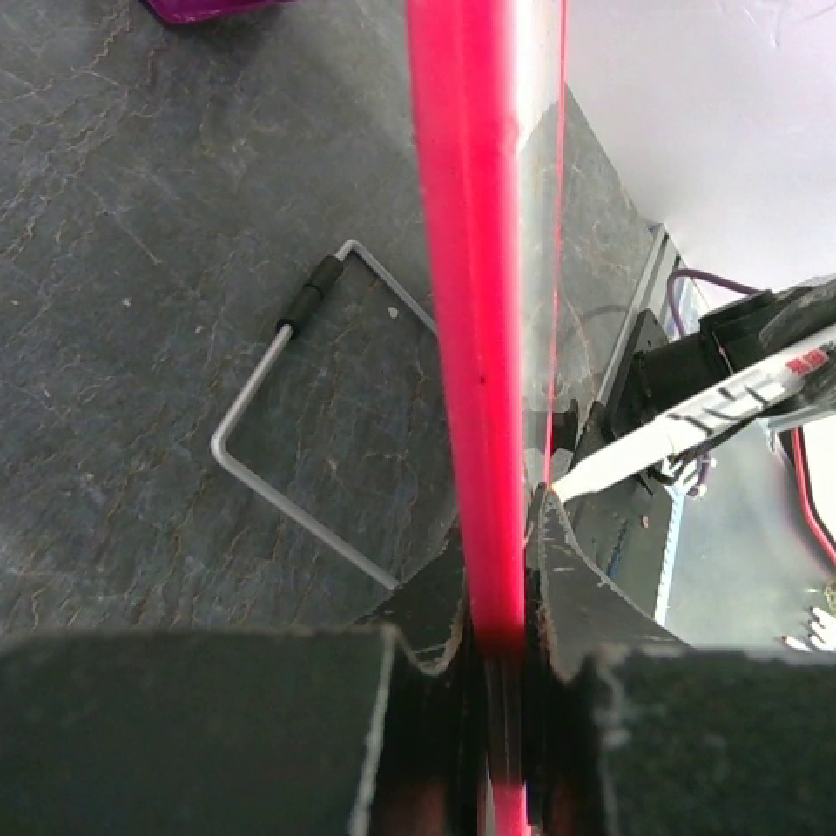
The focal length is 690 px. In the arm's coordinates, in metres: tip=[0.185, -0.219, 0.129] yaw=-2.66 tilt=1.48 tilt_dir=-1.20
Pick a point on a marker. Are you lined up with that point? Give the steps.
Marker: at (770, 382)
Where the gripper would land, going straight down: (209, 617)
Error right in the picture: about 0.034 m
Error up in the picture: about 0.028 m
Picture right, in the arm's axes = (cos(yaw), sin(yaw)) = (cos(-2.66), sin(-2.66)) = (-0.886, -0.463)
Picture up, in the arm's axes = (-sin(yaw), cos(yaw)) = (0.463, -0.886)
Move = error right * picture right + error up * picture up = 0.034 * (-0.886, -0.463) + 0.028 * (0.463, -0.886) = (-0.017, -0.041) m
Goal = tip + move = (0.185, -0.219) + (-0.017, -0.041) = (0.168, -0.260) m
Distance to move = sqrt((-0.017)^2 + (-0.041)^2) = 0.044 m
Lined up (within 0.02 m)? 0.044 >= 0.02, so no
